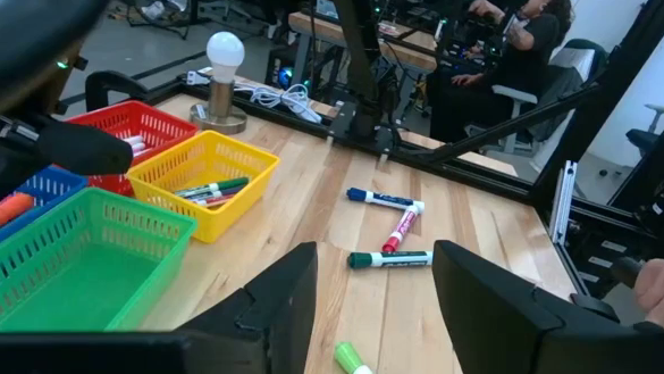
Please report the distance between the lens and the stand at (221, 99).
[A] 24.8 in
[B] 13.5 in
A
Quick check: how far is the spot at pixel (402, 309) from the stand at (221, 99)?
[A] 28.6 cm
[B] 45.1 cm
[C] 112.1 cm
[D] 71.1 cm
B
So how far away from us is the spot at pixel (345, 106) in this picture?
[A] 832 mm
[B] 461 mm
A
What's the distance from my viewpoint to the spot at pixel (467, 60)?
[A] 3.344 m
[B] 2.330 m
B
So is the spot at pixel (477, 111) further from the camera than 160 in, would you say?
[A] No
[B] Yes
A
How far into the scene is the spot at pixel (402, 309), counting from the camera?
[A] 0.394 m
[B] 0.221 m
A
